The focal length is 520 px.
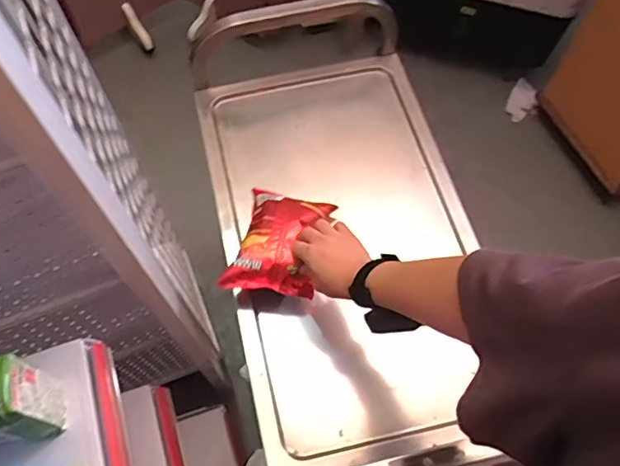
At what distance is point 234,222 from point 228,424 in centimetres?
60.4

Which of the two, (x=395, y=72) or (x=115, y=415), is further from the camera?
(x=395, y=72)

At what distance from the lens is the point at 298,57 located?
182.9 cm

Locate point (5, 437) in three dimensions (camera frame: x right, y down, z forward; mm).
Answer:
(-314, 210, 509)

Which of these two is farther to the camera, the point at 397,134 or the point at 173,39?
the point at 173,39

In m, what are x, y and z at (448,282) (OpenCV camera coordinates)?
(0.125, 0.045, 0.477)

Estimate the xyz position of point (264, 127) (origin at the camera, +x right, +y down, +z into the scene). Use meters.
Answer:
(-0.085, -0.196, 0.962)

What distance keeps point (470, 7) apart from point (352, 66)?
861 millimetres

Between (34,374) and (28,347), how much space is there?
1.037ft

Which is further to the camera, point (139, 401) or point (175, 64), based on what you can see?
point (175, 64)

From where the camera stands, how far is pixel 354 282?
0.607 m

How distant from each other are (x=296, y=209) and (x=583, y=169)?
1240 millimetres

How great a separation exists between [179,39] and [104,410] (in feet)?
5.492

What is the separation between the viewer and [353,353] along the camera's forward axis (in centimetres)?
83.2

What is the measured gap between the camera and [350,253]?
0.655 metres

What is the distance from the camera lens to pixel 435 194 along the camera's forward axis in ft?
2.866

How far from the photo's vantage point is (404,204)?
0.883m

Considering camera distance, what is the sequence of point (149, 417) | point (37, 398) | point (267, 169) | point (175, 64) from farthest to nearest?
point (175, 64) > point (267, 169) > point (149, 417) > point (37, 398)

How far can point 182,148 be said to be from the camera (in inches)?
86.68

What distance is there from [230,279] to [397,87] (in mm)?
494

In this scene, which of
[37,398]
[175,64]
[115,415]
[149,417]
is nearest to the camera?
[37,398]

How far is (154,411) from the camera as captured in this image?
0.833 m

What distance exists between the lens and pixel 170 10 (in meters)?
1.868
